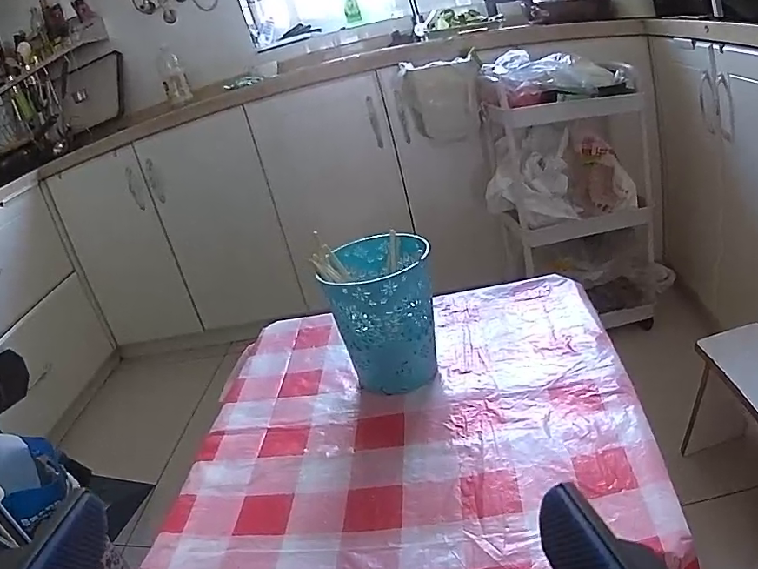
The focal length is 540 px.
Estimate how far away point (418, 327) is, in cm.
59.7
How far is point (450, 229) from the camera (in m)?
1.440
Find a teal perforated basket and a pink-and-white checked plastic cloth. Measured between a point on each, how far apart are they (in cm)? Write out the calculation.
Teal perforated basket: at (385, 317), depth ≈ 57.3 cm
Pink-and-white checked plastic cloth: at (370, 529), depth ≈ 46.5 cm
Gap in the image plane ≈ 19.8 cm
Depth gap = 57.3 − 46.5 = 10.8 cm
Total distance = √(gap in the image plane² + depth gap²) = √(19.8² + 10.8²) = 22.6 cm
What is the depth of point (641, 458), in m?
0.429
